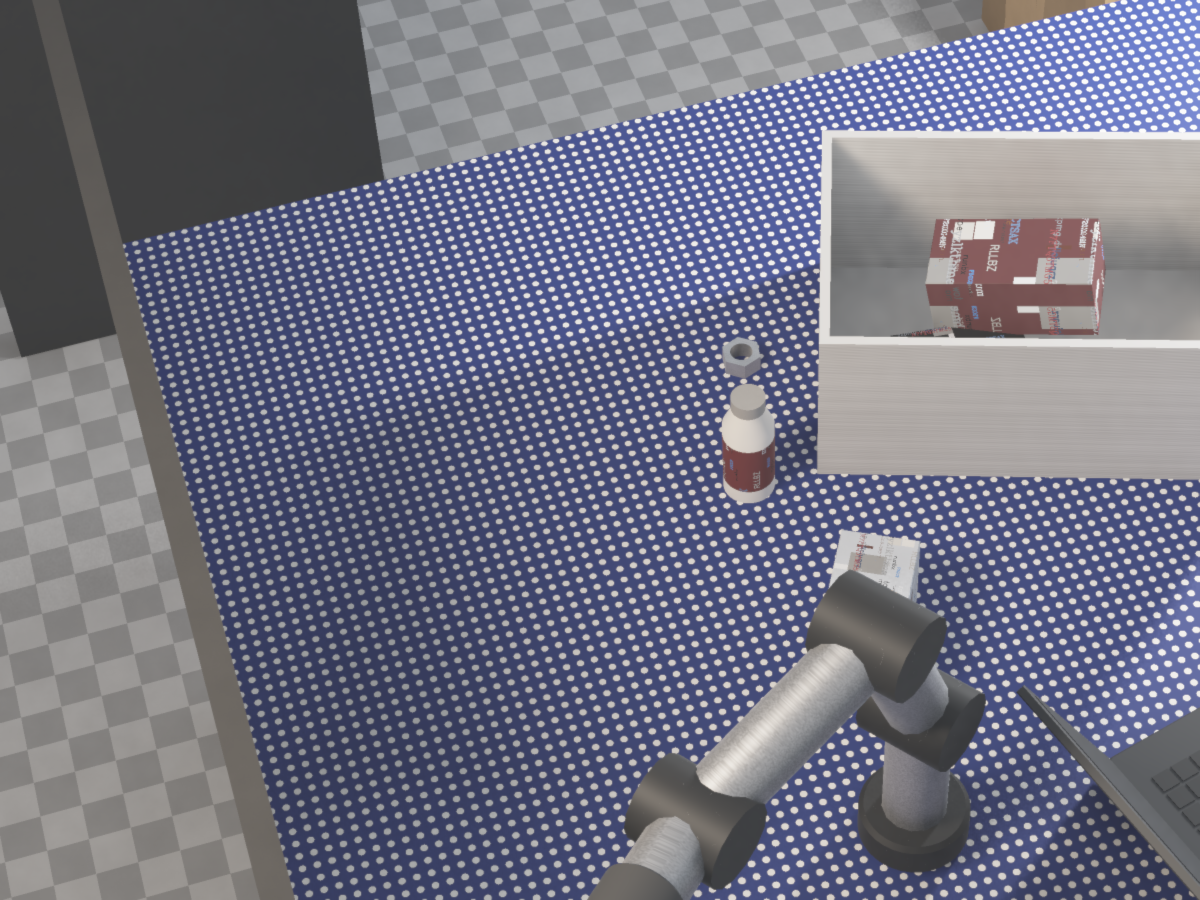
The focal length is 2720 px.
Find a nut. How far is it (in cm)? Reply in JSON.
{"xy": [741, 350], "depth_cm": 249.7}
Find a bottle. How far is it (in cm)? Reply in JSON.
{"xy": [748, 446], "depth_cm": 233.1}
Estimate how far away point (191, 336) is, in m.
2.554
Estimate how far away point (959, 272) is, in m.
2.370
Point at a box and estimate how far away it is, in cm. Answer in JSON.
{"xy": [1017, 275], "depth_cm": 235.4}
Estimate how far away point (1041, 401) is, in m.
2.316
